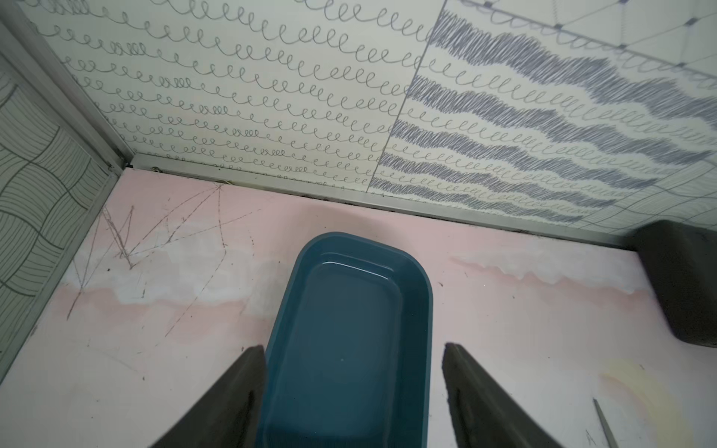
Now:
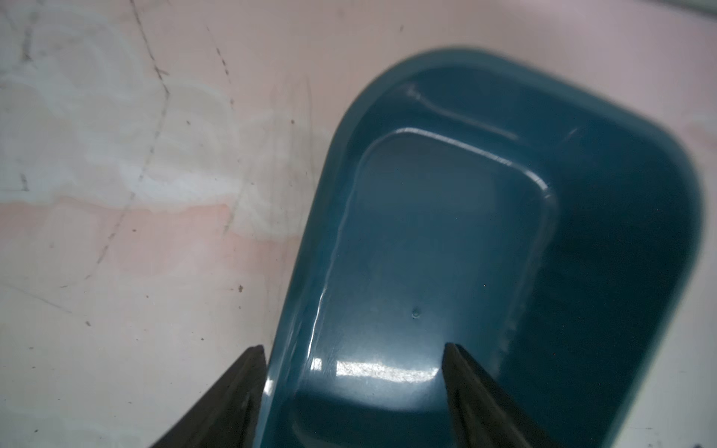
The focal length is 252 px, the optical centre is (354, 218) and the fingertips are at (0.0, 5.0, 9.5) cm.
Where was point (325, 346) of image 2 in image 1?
[288, 387]
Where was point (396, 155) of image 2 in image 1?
[326, 273]
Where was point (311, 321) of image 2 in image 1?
[281, 368]
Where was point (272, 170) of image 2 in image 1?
[268, 283]
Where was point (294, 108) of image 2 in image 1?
[280, 256]
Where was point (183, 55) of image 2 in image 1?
[235, 238]
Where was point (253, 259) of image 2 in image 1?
[252, 330]
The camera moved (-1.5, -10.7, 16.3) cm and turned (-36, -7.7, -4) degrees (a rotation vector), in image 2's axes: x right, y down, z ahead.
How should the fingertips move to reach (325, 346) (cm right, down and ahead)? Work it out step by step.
Match in image 1: (288, 387)
Lens distortion: small
With the camera's turn undone = (288, 387) rotated by (36, 7.7, 4) degrees = (327, 204)
Parallax in y = 204 − 346 = -142 px
Pixels from centre = 204 − 218 = -14 px
Depth = (focal length × move down − pixels from centre × move ahead) / parallax = (252 × (-10.7) − (-14) × 16.3) / (-142) = (-2696.4 − (-228.2)) / (-142) = -2468.2 / (-142) = 17.4 cm
Right of the camera ≈ -2.0 cm
Down from the camera ≈ 8.3 cm
From the fingertips = (right, down, depth) − fingertips = (-2.0, 8.3, 17.4) − (0.0, 5.0, 9.5) = (-2.0, 3.3, 7.9) cm
Between the fingers? no
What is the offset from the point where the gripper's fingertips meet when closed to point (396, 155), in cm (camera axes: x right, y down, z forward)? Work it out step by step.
Match in image 1: (326, 273)
Lens distortion: small, but non-square pixels can throw off triangulation
Estimated depth ≈ 15.0 cm
Right of the camera ≈ 2.5 cm
Down from the camera ≈ -3.5 cm
From the fingertips = (right, down, depth) − fingertips = (2.5, -3.5, 15.0) − (0.0, 5.0, 9.5) = (2.5, -8.5, 5.5) cm
Between the fingers? no
